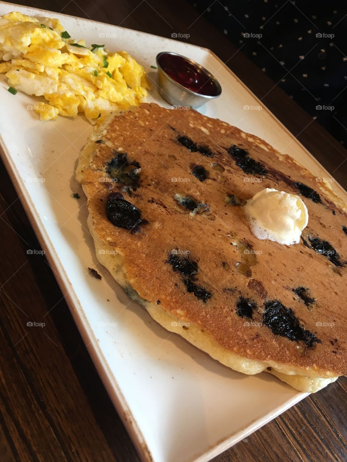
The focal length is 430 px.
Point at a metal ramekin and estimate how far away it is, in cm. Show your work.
Location: (180, 90)
Edge pixels: (158, 76), (214, 99)
Size in the image = sqrt((214 - 158)**2 + (99 - 76)**2) = 61 px
Actual size ~ 5.2 cm
Distance = focal length * actual size / size in the image = 430 * 5.2 / 61 = 36.7 cm
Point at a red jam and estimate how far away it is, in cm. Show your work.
Location: (187, 74)
Edge pixels: (159, 56), (218, 94)
Size in the image = sqrt((218 - 159)**2 + (94 - 56)**2) = 70 px
Actual size ~ 6.2 cm
Distance = focal length * actual size / size in the image = 430 * 6.2 / 70 = 38.1 cm
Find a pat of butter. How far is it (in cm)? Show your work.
Location: (277, 216)
Edge pixels: (246, 203), (304, 227)
Size in the image = sqrt((304 - 246)**2 + (227 - 203)**2) = 63 px
Actual size ~ 4.1 cm
Distance = focal length * actual size / size in the image = 430 * 4.1 / 63 = 28.0 cm
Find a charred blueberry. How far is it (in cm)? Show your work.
Location: (286, 323)
Edge pixels: (265, 308), (313, 344)
Size in the image = sqrt((313 - 265)**2 + (344 - 308)**2) = 60 px
Actual size ~ 3.6 cm
Distance = focal length * actual size / size in the image = 430 * 3.6 / 60 = 25.8 cm
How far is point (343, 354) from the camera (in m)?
0.254
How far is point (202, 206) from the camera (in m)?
0.274
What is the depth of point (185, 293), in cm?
24.1
